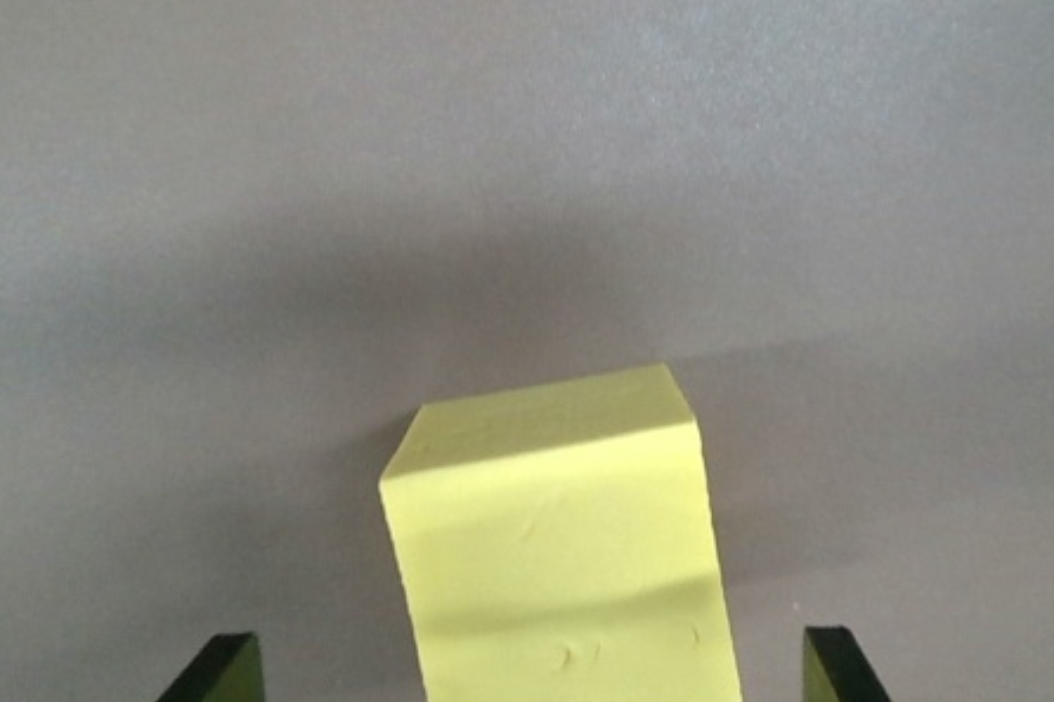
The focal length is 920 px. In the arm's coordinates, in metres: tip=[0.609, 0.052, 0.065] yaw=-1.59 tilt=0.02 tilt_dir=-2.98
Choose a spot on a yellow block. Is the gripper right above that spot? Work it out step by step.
Yellow block: pixel (544, 509)
Going straight down, the gripper lands at: (537, 609)
Gap right in the image ≈ 0.002 m
Gap up in the image ≈ 0.021 m
Image right, in the arm's axes = (cos(yaw), sin(yaw)) = (cos(-1.59), sin(-1.59)) = (-0.019, -1.000)
Image up, in the arm's axes = (-sin(yaw), cos(yaw)) = (1.000, -0.019)
Move = gap right × image right + gap up × image up = 0.002 × (-0.019, -1.000) + 0.021 × (1.000, -0.019) = (0.021, -0.002) m
New position = tip + move = (0.609, 0.052) + (0.021, -0.002) = (0.630, 0.050) m
Length of the move = √(0.021² + (-0.002)²) = 0.021 m
Lined up (within 0.02 m)? 0.021 ≥ 0.02, so no
